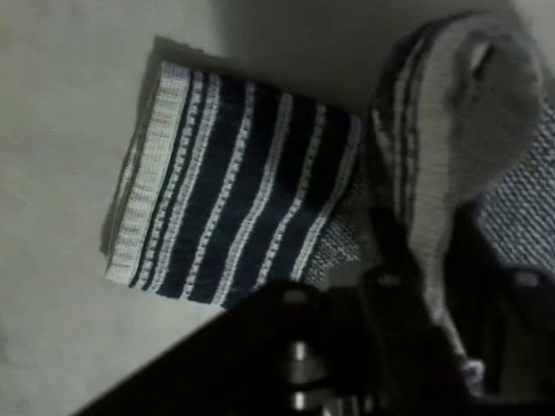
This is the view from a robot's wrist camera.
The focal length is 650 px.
From this vantage point, how far off is point x=48, y=343? [millimetres] Return JSON.
Answer: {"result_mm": 409}
camera to point x=49, y=332 distance pls
[millimetres] Return JSON.
Answer: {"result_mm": 405}
Estimate depth: point x=123, y=131. [millimetres] Return JSON.
Answer: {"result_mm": 357}
